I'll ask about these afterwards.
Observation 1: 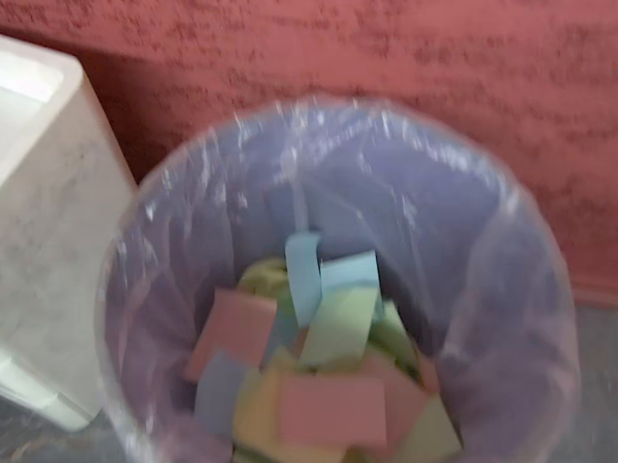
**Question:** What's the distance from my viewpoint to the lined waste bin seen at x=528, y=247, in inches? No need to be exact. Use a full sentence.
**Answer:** Measured from the camera, the lined waste bin seen at x=528, y=247 is 10 inches away.

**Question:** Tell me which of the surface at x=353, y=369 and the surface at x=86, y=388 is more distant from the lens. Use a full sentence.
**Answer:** Seen from the camera, of the surface at x=353, y=369 and the surface at x=86, y=388 the further one is the surface at x=86, y=388.

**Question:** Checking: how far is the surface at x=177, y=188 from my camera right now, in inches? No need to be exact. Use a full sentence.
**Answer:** The estimated depth of the surface at x=177, y=188 from the camera is 11 inches.

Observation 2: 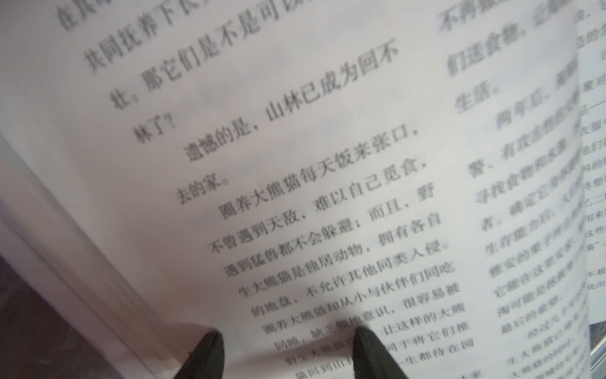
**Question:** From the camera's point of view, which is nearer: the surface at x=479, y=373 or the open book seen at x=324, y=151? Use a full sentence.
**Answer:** Depth-wise, of the surface at x=479, y=373 and the open book seen at x=324, y=151, the nearer is the open book seen at x=324, y=151.

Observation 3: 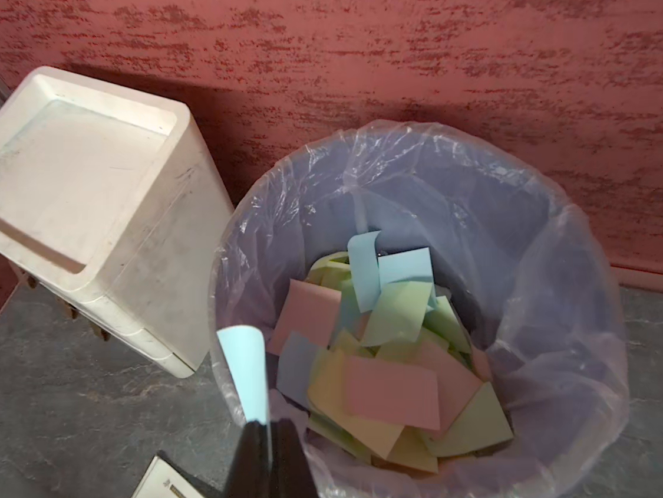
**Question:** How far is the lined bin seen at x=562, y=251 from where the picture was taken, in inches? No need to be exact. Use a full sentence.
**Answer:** The lined bin seen at x=562, y=251 lies at roughly 11 inches from the camera.

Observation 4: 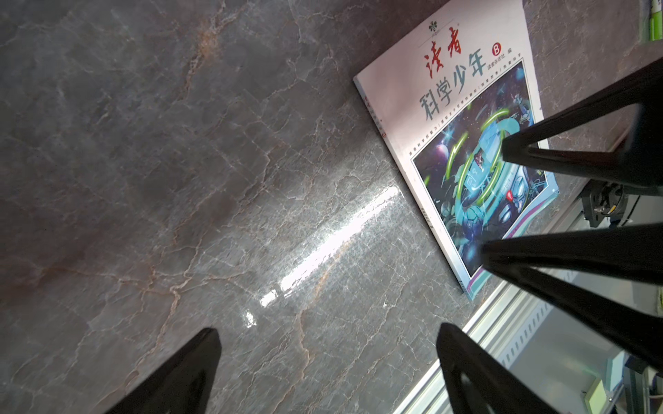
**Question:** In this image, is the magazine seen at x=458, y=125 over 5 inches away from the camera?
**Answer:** yes

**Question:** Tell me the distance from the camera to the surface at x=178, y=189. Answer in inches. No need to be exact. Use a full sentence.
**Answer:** From where the picture was taken, the surface at x=178, y=189 is about 6 inches away.

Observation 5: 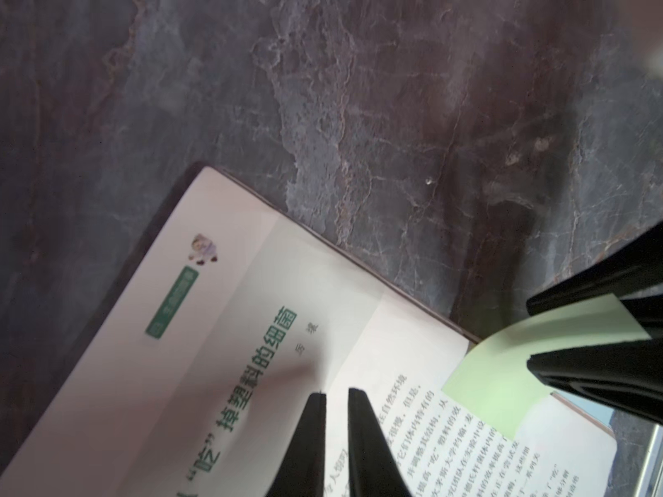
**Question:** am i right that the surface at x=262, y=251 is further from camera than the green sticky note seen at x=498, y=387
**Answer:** no

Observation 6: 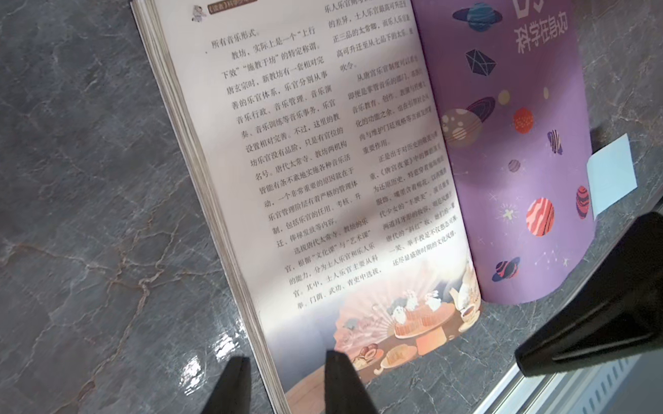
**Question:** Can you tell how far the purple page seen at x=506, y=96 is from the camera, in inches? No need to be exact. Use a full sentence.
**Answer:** The estimated depth of the purple page seen at x=506, y=96 from the camera is 9 inches.

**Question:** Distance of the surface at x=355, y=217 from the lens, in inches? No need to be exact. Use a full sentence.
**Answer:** The surface at x=355, y=217 appears at a camera distance of 9 inches.

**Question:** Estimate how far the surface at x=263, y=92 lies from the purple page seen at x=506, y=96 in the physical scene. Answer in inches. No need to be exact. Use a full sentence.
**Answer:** In the real scene, the purple page seen at x=506, y=96 and the surface at x=263, y=92 are separated by 6 inches, point to point.

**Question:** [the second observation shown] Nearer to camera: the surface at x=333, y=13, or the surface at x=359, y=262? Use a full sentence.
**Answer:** Of the surface at x=333, y=13 and the surface at x=359, y=262, the camera is closer to the surface at x=333, y=13.

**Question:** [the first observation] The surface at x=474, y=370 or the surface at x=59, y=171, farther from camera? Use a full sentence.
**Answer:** Of the two, the surface at x=474, y=370 and the surface at x=59, y=171, the farther is the surface at x=59, y=171.

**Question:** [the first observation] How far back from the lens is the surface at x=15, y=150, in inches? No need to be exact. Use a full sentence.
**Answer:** The surface at x=15, y=150 appears at a camera distance of 12 inches.

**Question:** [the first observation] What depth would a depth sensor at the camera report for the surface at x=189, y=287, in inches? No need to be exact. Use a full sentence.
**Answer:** The surface at x=189, y=287 has a depth from the camera of 12 inches.

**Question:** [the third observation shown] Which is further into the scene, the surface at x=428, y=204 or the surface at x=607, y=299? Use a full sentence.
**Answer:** Given the surface at x=428, y=204 and the surface at x=607, y=299, the farther one from the lens is the surface at x=428, y=204.

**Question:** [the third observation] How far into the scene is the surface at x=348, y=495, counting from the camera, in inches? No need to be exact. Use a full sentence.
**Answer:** In camera coordinates, the surface at x=348, y=495 has a depth of 8 inches.

